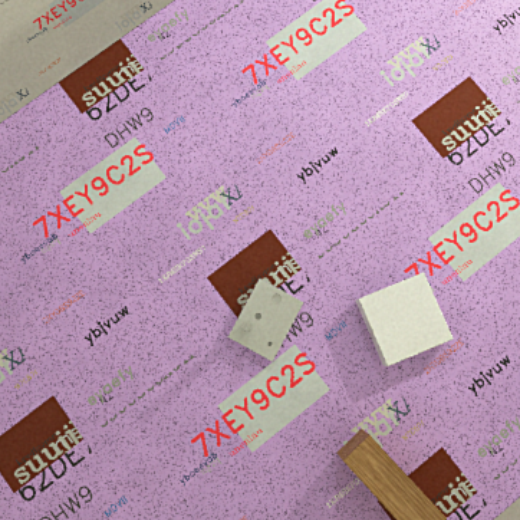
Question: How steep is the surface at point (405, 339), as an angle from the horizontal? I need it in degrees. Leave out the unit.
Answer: 0

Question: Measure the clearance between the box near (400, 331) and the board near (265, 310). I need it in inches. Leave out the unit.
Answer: 2.5

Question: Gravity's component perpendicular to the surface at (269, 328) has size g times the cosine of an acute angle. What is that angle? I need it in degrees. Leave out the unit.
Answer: 0

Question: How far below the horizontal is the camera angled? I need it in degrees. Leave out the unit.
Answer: 83

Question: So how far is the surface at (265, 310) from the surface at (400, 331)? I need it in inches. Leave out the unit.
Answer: 6.4

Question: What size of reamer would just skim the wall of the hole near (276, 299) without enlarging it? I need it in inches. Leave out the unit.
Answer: 0.5

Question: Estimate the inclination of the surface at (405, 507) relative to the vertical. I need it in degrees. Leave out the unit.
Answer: 90

